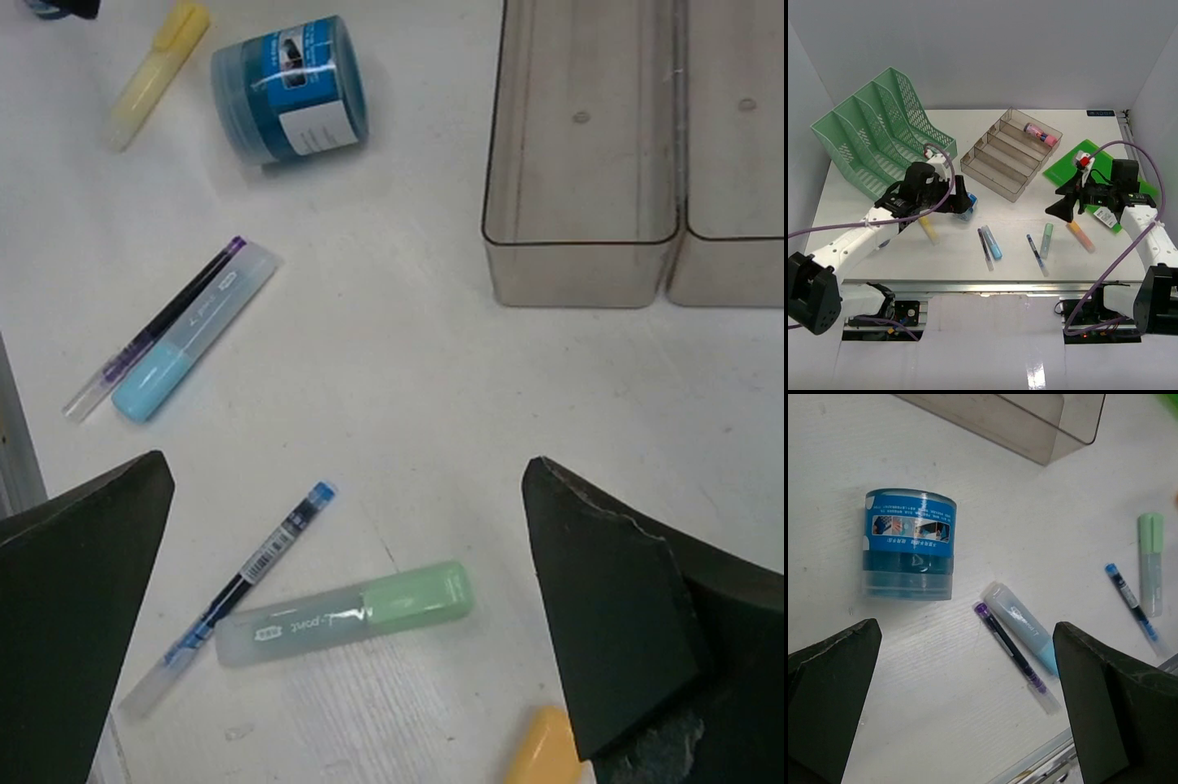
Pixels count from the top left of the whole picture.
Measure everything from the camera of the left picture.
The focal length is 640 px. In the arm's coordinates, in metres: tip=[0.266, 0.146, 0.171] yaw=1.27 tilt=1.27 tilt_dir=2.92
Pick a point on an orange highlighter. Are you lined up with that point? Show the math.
Orange highlighter: at (545, 752)
Where the gripper would land, going straight down: (437, 560)
Gap right in the picture ≈ 0.041 m
Gap up in the picture ≈ -0.075 m
Picture right, in the arm's axes = (cos(yaw), sin(yaw)) = (cos(1.27), sin(1.27)) = (0.296, 0.955)
Picture up, in the arm's axes = (-sin(yaw), cos(yaw)) = (-0.955, 0.296)
Move = gap right · picture right + gap up · picture up = 0.041 · (0.296, 0.955) + (-0.075) · (-0.955, 0.296) = (0.084, 0.017) m
Target = tip + move = (0.266, 0.146) + (0.084, 0.017) = (0.350, 0.163) m
Length of the move = √(0.084² + 0.017²) = 0.086 m
Lined up (within 0.02 m)? 0.086 ≥ 0.02, so no
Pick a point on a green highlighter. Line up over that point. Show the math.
Green highlighter: at (340, 616)
Where the gripper would land, going straight down: (437, 560)
Gap right in the picture ≈ -0.041 m
Gap up in the picture ≈ -0.025 m
Picture right, in the arm's axes = (cos(yaw), sin(yaw)) = (cos(1.27), sin(1.27)) = (0.296, 0.955)
Picture up, in the arm's axes = (-sin(yaw), cos(yaw)) = (-0.955, 0.296)
Move = gap right · picture right + gap up · picture up = -0.041 · (0.296, 0.955) + (-0.025) · (-0.955, 0.296) = (0.012, -0.047) m
Target = tip + move = (0.266, 0.146) + (0.012, -0.047) = (0.278, 0.099) m
Length of the move = √(0.012² + (-0.047)²) = 0.049 m
Lined up before the move (within 0.02 m)? 0.049 ≥ 0.02, so no
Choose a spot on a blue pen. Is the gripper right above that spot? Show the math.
Blue pen: at (250, 572)
Where the gripper would land, going straight down: (437, 560)
Gap right in the picture ≈ -0.089 m
Gap up in the picture ≈ -0.004 m
Picture right, in the arm's axes = (cos(yaw), sin(yaw)) = (cos(1.27), sin(1.27)) = (0.296, 0.955)
Picture up, in the arm's axes = (-sin(yaw), cos(yaw)) = (-0.955, 0.296)
Move = gap right · picture right + gap up · picture up = -0.089 · (0.296, 0.955) + (-0.004) · (-0.955, 0.296) = (-0.023, -0.086) m
Target = tip + move = (0.266, 0.146) + (-0.023, -0.086) = (0.243, 0.060) m
Length of the move = √((-0.023)² + (-0.086)²) = 0.089 m
Lined up (within 0.02 m)? 0.089 ≥ 0.02, so no
